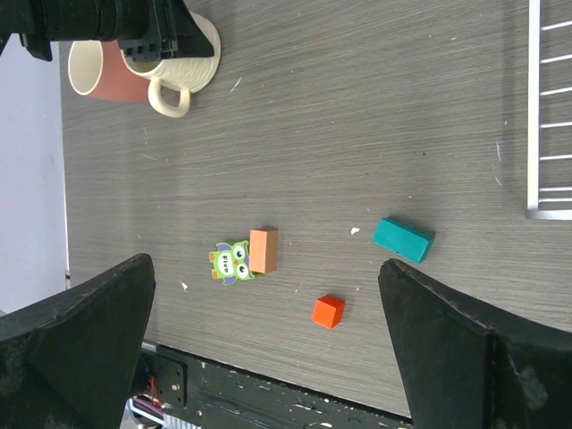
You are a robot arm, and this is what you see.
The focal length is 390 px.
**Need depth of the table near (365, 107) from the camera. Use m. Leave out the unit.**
0.41

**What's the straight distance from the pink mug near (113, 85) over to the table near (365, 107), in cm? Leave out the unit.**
33

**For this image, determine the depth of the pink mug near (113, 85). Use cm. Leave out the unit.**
50

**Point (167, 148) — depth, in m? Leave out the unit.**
0.57

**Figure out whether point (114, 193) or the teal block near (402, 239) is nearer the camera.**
teal block near (402, 239)

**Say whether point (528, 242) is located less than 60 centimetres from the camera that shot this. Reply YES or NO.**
YES.

